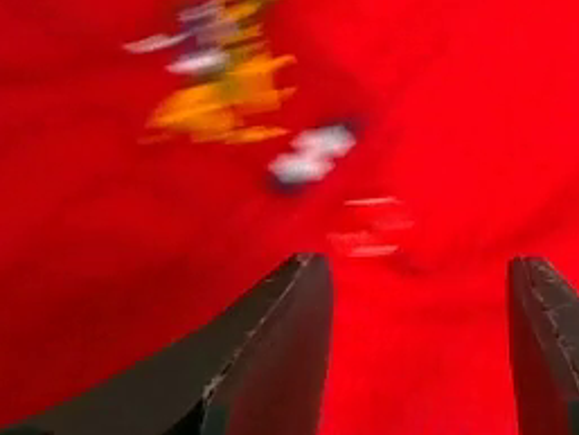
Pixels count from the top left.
Q1. how far past the spot at (575, 350) is the spot at (298, 397), depth-wise
A1. 2.9 cm behind.

Q2. how far past the spot at (84, 422) is the spot at (557, 318), depth-wise
A2. 2.3 cm behind.

Q3. Work out how far the spot at (208, 327) is from the camera's viewpoint.
A3. That's 11.2 cm.

Q4. Give me the direct distance from the spot at (208, 327) to the spot at (84, 422).
A4. About 3.0 cm, straight-line.

Q5. Tell me how far it is between the spot at (575, 350) and the spot at (298, 397).
A5. roughly 4.3 cm

